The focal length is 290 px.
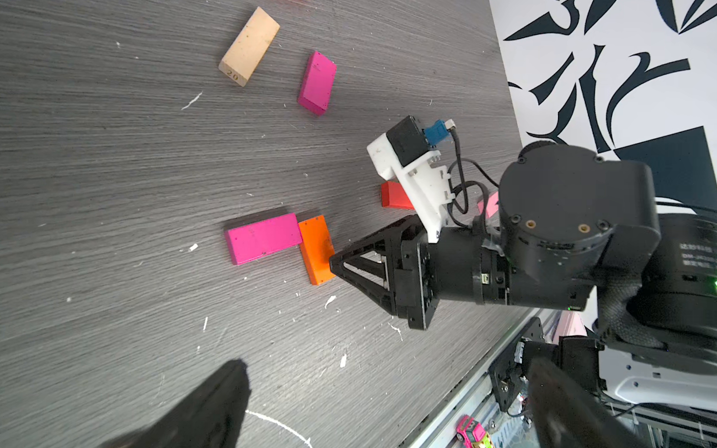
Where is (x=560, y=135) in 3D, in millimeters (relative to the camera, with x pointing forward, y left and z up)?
(660, -489, 202)

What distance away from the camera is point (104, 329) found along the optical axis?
0.689ft

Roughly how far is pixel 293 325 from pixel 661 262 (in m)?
0.28

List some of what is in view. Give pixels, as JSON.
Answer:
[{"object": "red block", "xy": [393, 194]}]

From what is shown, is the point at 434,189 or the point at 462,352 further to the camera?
the point at 462,352

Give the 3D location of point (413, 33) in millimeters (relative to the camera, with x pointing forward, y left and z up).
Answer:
(460, -92, 293)

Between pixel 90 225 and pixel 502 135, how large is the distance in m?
0.66

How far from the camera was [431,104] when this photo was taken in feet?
1.53

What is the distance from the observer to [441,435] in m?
0.38

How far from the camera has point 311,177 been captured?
31.6 centimetres

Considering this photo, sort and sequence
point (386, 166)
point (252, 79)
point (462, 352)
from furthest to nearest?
point (462, 352)
point (252, 79)
point (386, 166)

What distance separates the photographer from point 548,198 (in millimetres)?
137

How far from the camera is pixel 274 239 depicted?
268 mm

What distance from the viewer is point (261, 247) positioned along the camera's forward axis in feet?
0.86

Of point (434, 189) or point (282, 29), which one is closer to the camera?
point (434, 189)

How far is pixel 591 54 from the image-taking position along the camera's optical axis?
582 mm

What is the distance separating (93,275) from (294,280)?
0.464 feet

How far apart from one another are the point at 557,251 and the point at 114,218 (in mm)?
282
